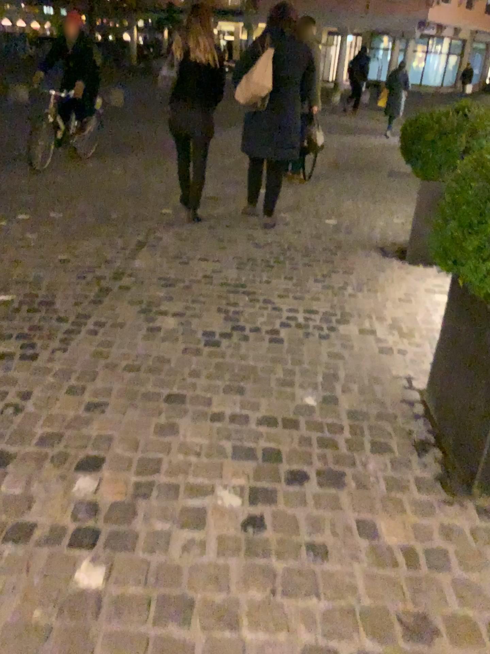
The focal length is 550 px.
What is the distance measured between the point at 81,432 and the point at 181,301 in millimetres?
1326

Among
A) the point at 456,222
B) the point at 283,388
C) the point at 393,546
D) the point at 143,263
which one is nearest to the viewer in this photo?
the point at 393,546

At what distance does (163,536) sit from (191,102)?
12.6ft

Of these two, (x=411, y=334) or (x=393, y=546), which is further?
(x=411, y=334)

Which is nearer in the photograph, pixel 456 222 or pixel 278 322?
pixel 456 222

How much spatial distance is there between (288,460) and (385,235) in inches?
130

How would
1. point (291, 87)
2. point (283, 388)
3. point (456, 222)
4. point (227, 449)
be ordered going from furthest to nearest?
1. point (291, 87)
2. point (283, 388)
3. point (227, 449)
4. point (456, 222)

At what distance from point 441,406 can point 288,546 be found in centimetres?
81

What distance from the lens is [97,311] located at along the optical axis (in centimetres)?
302

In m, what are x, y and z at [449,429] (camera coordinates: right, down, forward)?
(0.74, 0.39, 1.97)

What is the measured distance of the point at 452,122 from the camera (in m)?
3.68

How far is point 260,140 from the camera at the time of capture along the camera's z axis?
447 cm

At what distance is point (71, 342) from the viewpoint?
268 cm

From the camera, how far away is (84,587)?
1.41 meters

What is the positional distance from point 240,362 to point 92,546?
1.19m

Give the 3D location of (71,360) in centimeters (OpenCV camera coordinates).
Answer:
(-79, 19, 251)

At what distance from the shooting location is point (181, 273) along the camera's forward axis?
3662mm

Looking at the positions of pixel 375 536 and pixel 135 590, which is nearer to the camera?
pixel 135 590

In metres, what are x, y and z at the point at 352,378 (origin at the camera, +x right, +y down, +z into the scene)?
(0.50, 0.27, 2.51)

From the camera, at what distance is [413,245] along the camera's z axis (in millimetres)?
4094

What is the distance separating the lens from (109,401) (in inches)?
87.3

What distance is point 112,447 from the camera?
6.40 feet

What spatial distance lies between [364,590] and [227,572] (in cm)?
37
